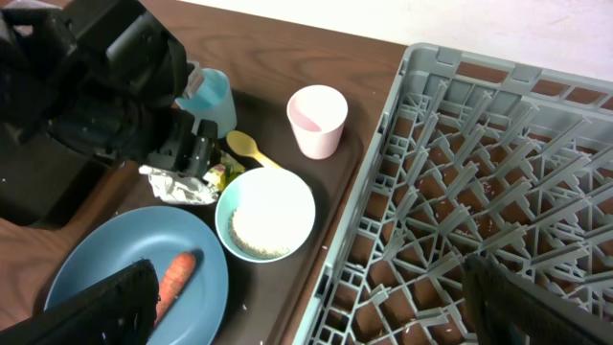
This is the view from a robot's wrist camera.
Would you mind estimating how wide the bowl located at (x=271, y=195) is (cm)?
12.0 cm.
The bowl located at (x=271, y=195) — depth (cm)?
41.7 cm.
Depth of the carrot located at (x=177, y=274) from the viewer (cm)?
36.4 cm.
